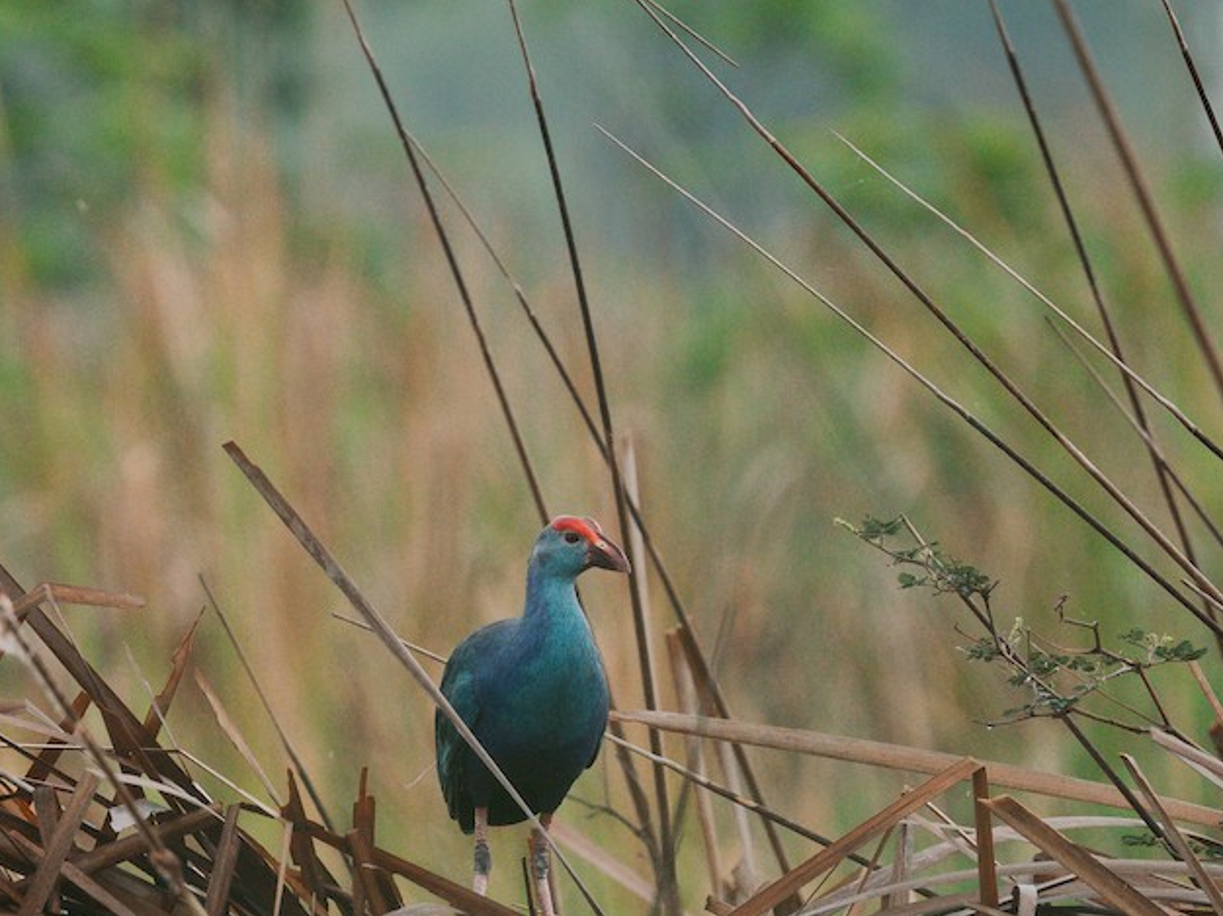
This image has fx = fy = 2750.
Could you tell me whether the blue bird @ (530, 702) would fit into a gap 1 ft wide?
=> Yes.
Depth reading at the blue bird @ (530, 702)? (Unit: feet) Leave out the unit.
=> 9.2
